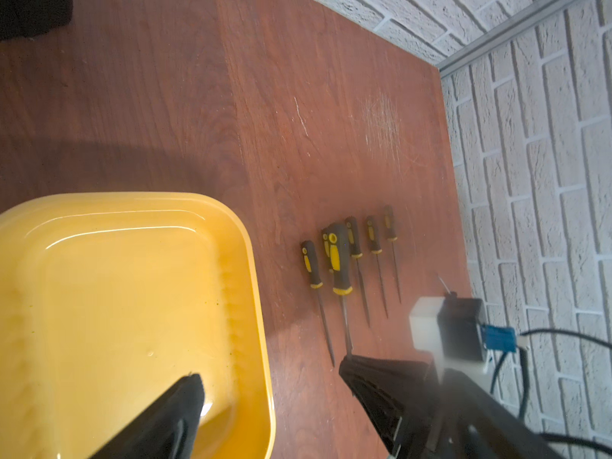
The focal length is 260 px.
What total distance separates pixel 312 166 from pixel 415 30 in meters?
0.423

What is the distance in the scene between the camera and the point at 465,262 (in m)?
0.657

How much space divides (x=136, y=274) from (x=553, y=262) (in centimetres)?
80.0

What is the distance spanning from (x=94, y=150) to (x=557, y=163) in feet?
2.647

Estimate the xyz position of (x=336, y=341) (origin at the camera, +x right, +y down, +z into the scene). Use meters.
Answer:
(0.046, 0.153, 0.370)

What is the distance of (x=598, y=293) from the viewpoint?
1.645 ft

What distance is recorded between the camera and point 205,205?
0.757ft

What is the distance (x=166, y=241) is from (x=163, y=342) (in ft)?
0.293

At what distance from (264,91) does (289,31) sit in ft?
0.366

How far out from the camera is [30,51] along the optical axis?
0.734 feet

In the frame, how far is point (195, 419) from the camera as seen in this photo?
0.092 m

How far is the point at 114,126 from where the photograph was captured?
0.819 feet

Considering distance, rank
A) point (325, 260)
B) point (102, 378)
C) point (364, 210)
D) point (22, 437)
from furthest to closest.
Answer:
point (364, 210) > point (325, 260) > point (102, 378) > point (22, 437)

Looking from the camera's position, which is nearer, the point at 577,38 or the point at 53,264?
the point at 53,264

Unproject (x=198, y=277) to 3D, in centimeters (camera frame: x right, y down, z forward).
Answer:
(-10.9, 4.6, 27.2)

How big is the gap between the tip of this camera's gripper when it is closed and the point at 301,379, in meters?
0.272

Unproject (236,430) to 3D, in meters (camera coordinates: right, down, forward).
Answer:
(-0.070, 0.192, 0.264)

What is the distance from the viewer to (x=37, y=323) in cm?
20.3

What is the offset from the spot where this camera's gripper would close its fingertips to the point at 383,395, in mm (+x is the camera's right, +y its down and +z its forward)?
(62, 86, 127)

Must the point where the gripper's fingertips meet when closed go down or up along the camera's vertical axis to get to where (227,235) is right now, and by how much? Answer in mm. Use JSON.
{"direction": "up", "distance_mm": 46}

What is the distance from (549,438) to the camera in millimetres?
558

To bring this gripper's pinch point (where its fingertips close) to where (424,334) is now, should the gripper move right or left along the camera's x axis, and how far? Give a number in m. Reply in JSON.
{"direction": "right", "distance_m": 0.082}

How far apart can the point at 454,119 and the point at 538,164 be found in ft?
0.758

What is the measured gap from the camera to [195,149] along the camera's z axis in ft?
0.942

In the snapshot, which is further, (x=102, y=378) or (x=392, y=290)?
(x=392, y=290)

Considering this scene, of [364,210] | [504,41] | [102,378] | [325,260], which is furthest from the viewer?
[504,41]
